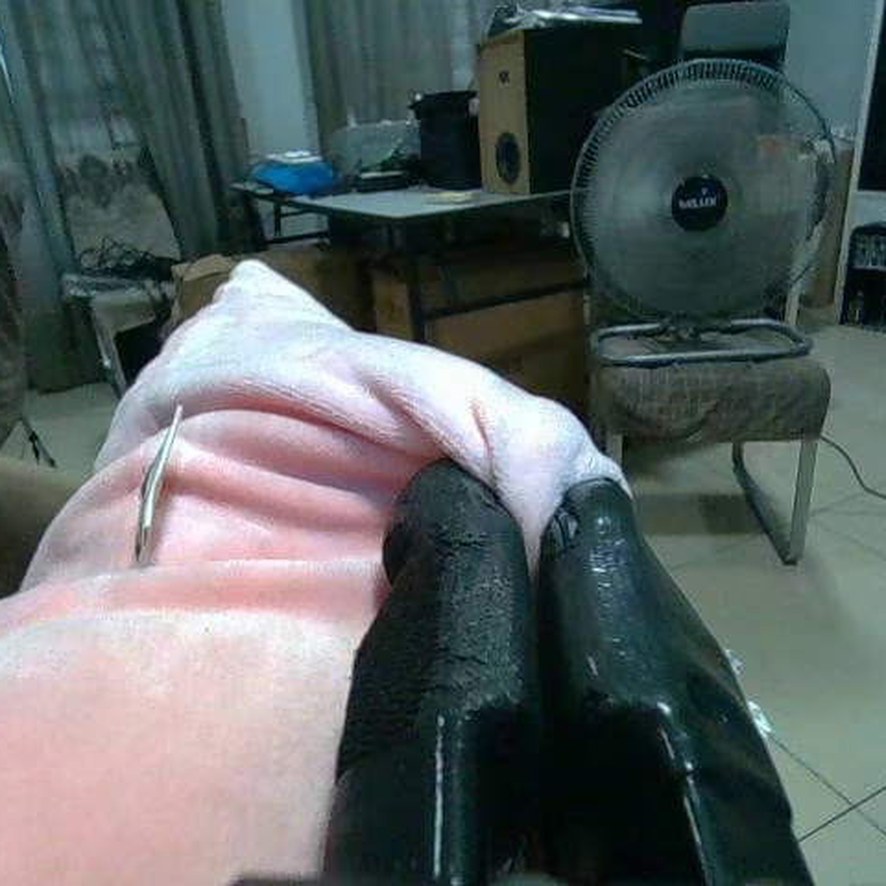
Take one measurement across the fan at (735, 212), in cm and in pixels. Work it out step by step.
Actual span ~ 45.8 cm
Opposite edges: (571, 212), (826, 212)
Span in pixels = 826 - 571 = 255 px
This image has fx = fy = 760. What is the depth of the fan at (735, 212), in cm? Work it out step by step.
Depth = focal length * actual span / span in pixels = 760 * 45.8 / 255 = 136.5 cm
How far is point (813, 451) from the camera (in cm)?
135.7
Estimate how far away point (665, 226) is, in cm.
133.1
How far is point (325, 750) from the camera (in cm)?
7.7
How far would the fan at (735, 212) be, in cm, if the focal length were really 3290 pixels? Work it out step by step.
Depth = focal length * actual span / span in pixels = 3290 * 45.8 / 255 = 590.9 cm
